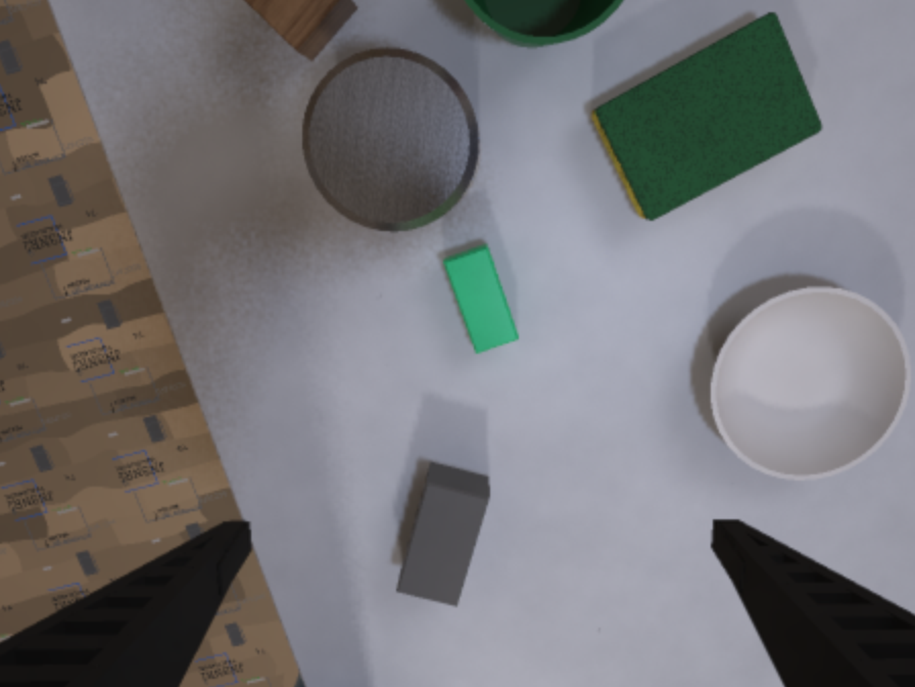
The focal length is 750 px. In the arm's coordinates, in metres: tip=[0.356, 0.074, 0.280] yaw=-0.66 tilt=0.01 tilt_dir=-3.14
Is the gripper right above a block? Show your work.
Block: pixel (480, 297)
Going straight down, the gripper lands at: (485, 296)
Gap right in the image ≈ -0.002 m
Gap up in the image ≈ 0.000 m
Image right, in the arm's axes = (cos(yaw), sin(yaw)) = (cos(-0.66), sin(-0.66)) = (0.790, -0.613)
Image up, in the arm's axes = (-sin(yaw), cos(yaw)) = (0.613, 0.790)
Move = gap right × image right + gap up × image up = -0.002 × (0.790, -0.613) + 0.000 × (0.613, 0.790) = (-0.002, 0.001) m
Target = tip + move = (0.356, 0.074) + (-0.002, 0.001) = (0.354, 0.075) m
Distance to move = √((-0.002)² + 0.001²) = 0.002 m
Lined up (within 0.02 m)? 0.002 < 0.02, so yes
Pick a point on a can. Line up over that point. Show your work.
Can: pixel (391, 140)
Going straight down, the gripper lands at: (485, 296)
Gap right in the image ≈ -0.039 m
Gap up in the image ≈ 0.079 m
Image right, in the arm's axes = (cos(yaw), sin(yaw)) = (cos(-0.66), sin(-0.66)) = (0.790, -0.613)
Image up, in the arm's axes = (-sin(yaw), cos(yaw)) = (0.613, 0.790)
Move = gap right × image right + gap up × image up = -0.039 × (0.790, -0.613) + 0.079 × (0.613, 0.790) = (0.018, 0.086) m
Target = tip + move = (0.356, 0.074) + (0.018, 0.086) = (0.374, 0.160) m
Distance to move = √(0.018² + 0.086²) = 0.088 m
Lined up before moving (within 0.02 m)? 0.088 ≥ 0.02, so no
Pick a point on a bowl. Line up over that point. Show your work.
Bowl: pixel (811, 383)
Going straight down, the gripper lands at: (485, 296)
Gap right in the image ≈ 0.194 m
Gap up in the image ≈ -0.054 m
Image right, in the arm's axes = (cos(yaw), sin(yaw)) = (cos(-0.66), sin(-0.66)) = (0.790, -0.613)
Image up, in the arm's axes = (-sin(yaw), cos(yaw)) = (0.613, 0.790)
Move = gap right × image right + gap up × image up = 0.194 × (0.790, -0.613) + (-0.054) × (0.613, 0.790) = (0.120, -0.162) m
Target = tip + move = (0.356, 0.074) + (0.120, -0.162) = (0.476, -0.088) m
Distance to move = √(0.120² + (-0.162)²) = 0.202 m
Lined up before moving (within 0.02 m)? 0.202 ≥ 0.02, so no
